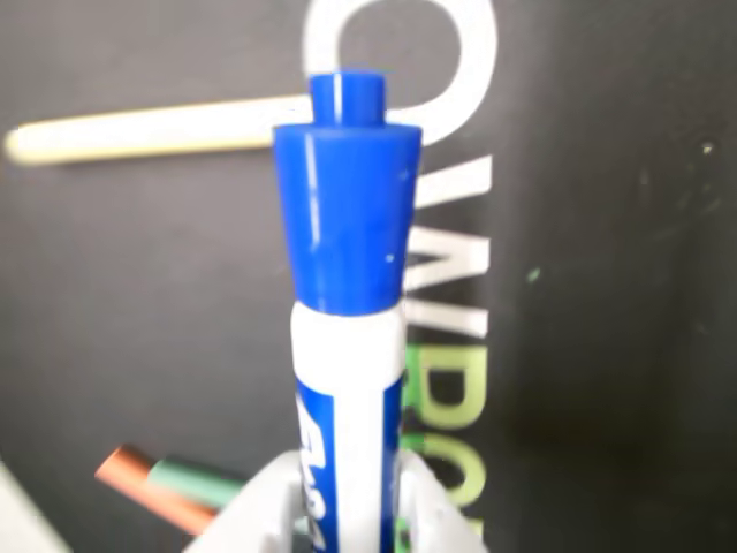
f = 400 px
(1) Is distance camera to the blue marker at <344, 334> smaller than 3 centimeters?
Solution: No.
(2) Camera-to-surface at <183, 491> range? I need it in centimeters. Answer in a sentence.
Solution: From the lens, the surface at <183, 491> is about 15.5 centimeters away.
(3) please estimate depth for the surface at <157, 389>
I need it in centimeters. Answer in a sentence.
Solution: The z-distance from the camera to the surface at <157, 389> is 14.2 centimeters.
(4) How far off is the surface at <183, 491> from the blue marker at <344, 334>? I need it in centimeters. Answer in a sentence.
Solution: The blue marker at <344, 334> and the surface at <183, 491> sit about 13.4 centimeters from each other.
